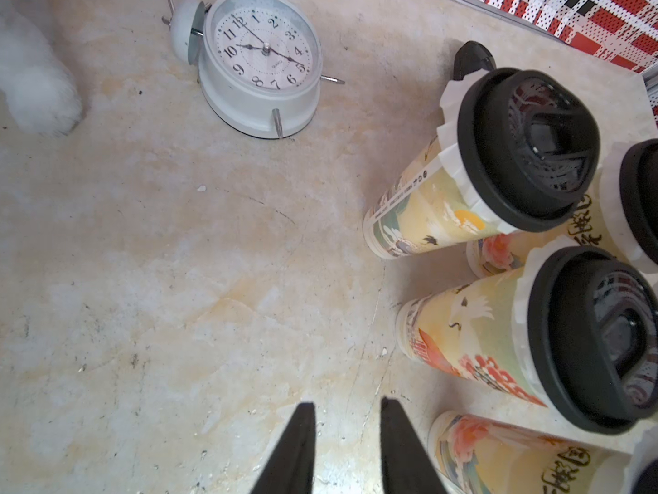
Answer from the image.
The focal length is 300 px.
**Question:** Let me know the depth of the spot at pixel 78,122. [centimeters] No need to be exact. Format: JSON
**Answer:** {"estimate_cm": 26}

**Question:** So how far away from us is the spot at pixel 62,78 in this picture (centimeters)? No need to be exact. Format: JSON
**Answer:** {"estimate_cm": 24}

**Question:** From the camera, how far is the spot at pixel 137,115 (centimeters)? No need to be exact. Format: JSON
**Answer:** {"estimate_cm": 28}

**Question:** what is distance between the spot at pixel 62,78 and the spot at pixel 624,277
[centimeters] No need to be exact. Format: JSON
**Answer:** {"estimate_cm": 38}

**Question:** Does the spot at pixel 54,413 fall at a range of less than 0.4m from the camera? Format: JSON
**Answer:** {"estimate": true}

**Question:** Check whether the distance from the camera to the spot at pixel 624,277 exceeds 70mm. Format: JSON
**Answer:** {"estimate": true}

